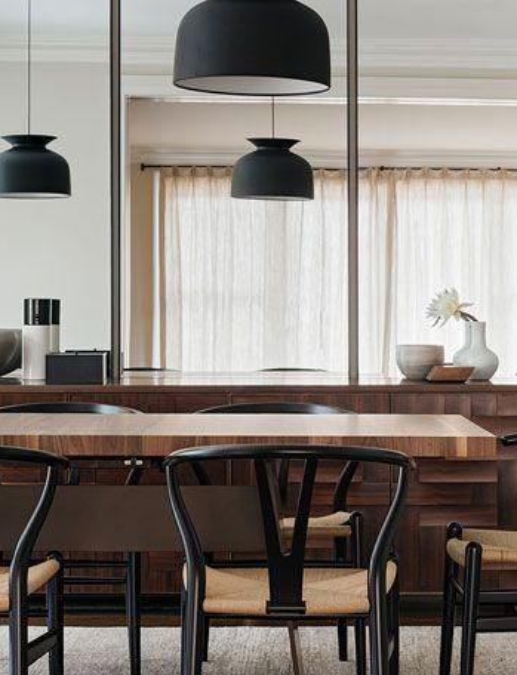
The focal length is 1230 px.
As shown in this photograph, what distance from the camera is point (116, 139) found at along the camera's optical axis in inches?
185

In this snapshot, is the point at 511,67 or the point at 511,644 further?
the point at 511,67

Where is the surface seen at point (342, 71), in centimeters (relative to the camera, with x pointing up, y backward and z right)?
(102, -469, 32)

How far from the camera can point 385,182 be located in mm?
4717

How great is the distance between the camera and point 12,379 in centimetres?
459

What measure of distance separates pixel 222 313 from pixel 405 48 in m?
1.23

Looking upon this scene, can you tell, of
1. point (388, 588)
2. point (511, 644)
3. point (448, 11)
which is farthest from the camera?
point (448, 11)

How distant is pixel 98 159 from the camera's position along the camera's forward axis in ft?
15.4

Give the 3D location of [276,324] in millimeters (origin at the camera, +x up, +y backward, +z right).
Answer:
(48, -4671, 68)

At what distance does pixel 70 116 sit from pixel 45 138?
0.13 metres

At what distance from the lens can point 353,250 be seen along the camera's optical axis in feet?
15.4

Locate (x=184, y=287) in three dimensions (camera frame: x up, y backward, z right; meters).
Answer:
(0.19, -4.70, -0.28)

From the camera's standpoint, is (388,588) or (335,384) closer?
(388,588)

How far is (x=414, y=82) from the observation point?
15.4ft

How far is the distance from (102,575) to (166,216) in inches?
53.3

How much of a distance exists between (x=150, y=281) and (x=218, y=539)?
1883 millimetres

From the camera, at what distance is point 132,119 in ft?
15.4

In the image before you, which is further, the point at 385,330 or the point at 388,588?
the point at 385,330

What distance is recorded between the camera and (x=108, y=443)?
114 inches

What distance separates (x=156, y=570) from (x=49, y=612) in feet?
4.67

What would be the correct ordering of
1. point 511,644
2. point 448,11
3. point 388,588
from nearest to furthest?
point 388,588 → point 511,644 → point 448,11

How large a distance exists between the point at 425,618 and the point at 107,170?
203cm

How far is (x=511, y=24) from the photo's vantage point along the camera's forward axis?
4.63 m
